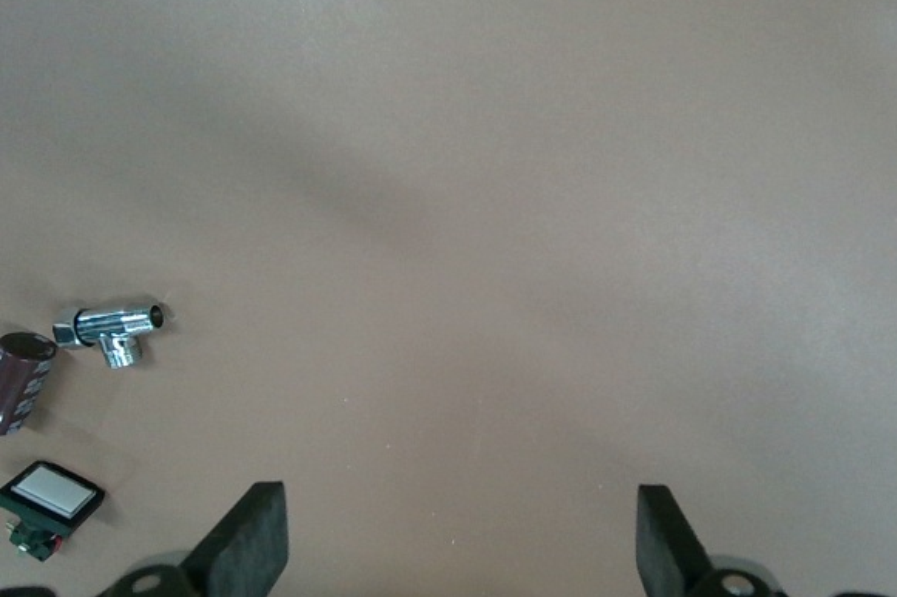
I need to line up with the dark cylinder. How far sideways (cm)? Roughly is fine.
28 to the left
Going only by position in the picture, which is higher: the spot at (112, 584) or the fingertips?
the fingertips
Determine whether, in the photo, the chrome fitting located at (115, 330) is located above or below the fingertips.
above
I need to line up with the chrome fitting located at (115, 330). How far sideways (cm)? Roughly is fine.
22 to the left
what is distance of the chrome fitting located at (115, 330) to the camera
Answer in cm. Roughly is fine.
36
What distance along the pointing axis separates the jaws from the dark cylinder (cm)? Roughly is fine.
20
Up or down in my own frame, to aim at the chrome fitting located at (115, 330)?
up
